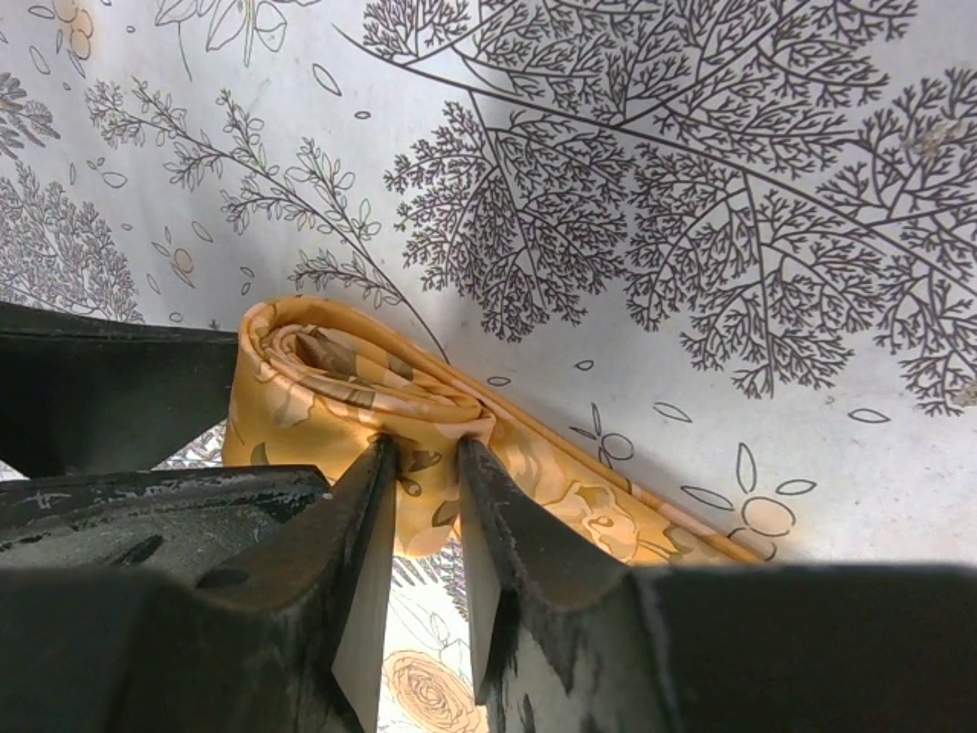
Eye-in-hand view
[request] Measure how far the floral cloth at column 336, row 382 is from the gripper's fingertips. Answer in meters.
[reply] 0.026 meters
